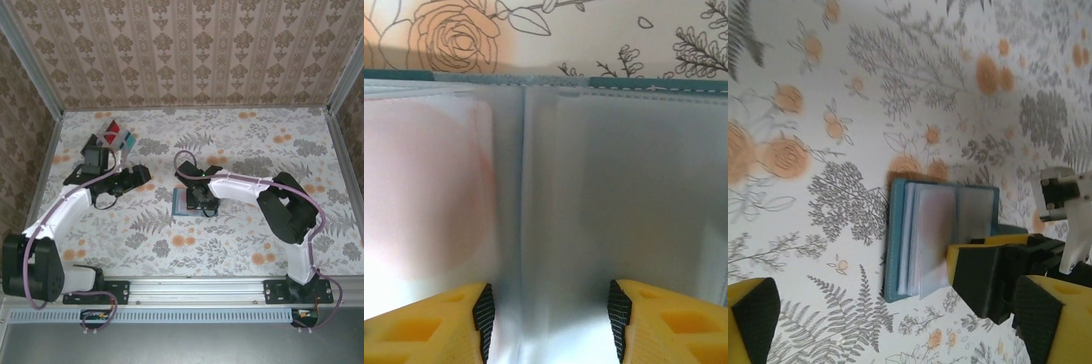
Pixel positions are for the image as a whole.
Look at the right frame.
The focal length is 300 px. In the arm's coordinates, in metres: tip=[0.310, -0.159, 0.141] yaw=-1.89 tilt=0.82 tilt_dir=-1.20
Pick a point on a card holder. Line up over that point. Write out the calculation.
Card holder: pixel (940, 243)
Spot straight below the gripper: (771, 241)
Offset right in the picture ≈ 0.149 m
Offset up in the picture ≈ -0.017 m
Picture right, in the arm's axes = (cos(yaw), sin(yaw)) = (cos(-1.89), sin(-1.89)) = (-0.314, -0.949)
Picture up, in the arm's axes = (-sin(yaw), cos(yaw)) = (0.949, -0.314)
Move = offset right · picture right + offset up · picture up = 0.149 · (-0.314, -0.949) + (-0.017) · (0.949, -0.314) = (-0.063, -0.136) m
Target = tip + move = (0.310, -0.159) + (-0.063, -0.136) = (0.247, -0.295) m
Length of the move = √((-0.063)² + (-0.136)²) = 0.150 m
Lined up before the move (within 0.02 m)? 0.150 ≥ 0.02, so no
